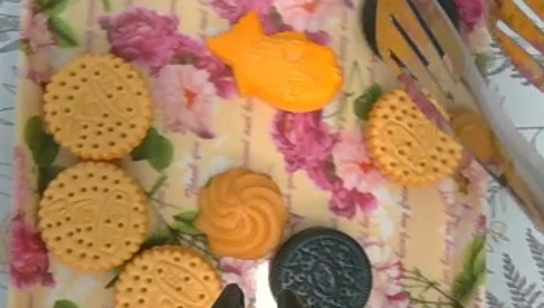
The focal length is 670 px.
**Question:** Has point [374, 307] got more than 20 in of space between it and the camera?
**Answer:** No

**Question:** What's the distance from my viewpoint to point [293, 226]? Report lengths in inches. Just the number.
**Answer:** 12.2

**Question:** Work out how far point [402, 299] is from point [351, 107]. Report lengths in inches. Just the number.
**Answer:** 3.7

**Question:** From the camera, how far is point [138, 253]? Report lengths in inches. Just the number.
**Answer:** 11.8

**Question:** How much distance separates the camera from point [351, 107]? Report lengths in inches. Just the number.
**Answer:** 12.7

